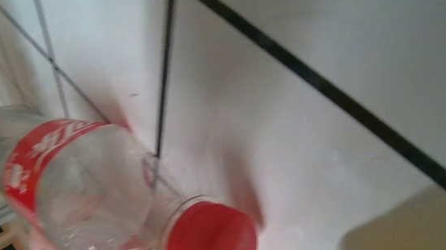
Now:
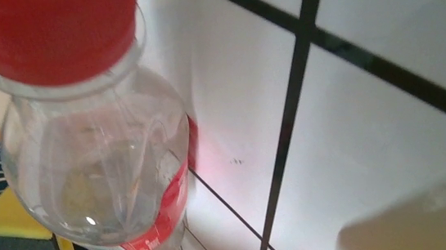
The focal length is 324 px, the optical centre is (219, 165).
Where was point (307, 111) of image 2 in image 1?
[177, 42]
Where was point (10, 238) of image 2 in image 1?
out of view
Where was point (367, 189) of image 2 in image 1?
[216, 105]
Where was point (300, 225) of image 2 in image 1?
[179, 149]
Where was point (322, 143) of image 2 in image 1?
[188, 69]
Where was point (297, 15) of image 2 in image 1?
out of view
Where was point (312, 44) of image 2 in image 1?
out of view
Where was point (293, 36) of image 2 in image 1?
out of view
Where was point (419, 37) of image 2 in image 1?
out of view
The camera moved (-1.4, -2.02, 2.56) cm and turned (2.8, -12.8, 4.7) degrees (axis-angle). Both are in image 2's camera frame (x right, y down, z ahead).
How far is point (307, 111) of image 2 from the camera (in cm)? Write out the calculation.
Same point in image 1: (177, 42)
Lens distortion: small
Without the rotation = (177, 42) rotated by (-2.8, 12.8, -4.7) degrees = (241, 61)
Parallax in x = 241 - 307 = -66 px
Pixels from centre = 241 - 219 = 22 px
Depth = (focal length × move right - pixels from centre × move ahead) / parallax = (324 × (-1.4) - 22 × 2.56) / (-66) = (-453.6 - 56.32) / (-66) = -509.92 / (-66) = 7.7 cm
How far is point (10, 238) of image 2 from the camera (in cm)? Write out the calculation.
Same point in image 1: out of view, so can't triangulate
Depth by eye ≈ 14.9 cm
